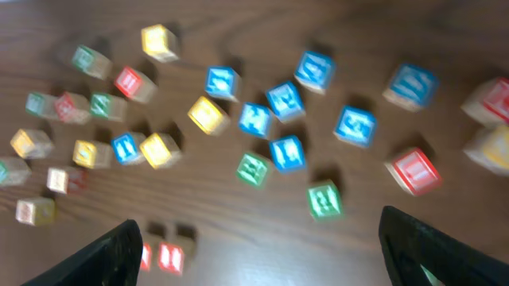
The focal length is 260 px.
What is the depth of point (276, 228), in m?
0.306
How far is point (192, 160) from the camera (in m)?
0.336
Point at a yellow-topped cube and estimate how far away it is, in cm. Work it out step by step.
Location: (205, 114)
Opposite edges: (195, 103), (222, 129)
Span in pixels = √((222 − 195)² + (129 − 103)²) = 37 px
Real span ≈ 4.6 cm
Depth = focal length × real span / span in pixels = 260 × 4.6 / 37 = 32.3 cm
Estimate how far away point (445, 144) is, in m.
0.266
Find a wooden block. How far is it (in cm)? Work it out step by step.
Location: (30, 142)
Opposite edges: (32, 129), (32, 158)
Span in pixels = 158 − 129 = 29 px
Real span ≈ 4.3 cm
Depth = focal length × real span / span in pixels = 260 × 4.3 / 29 = 38.6 cm
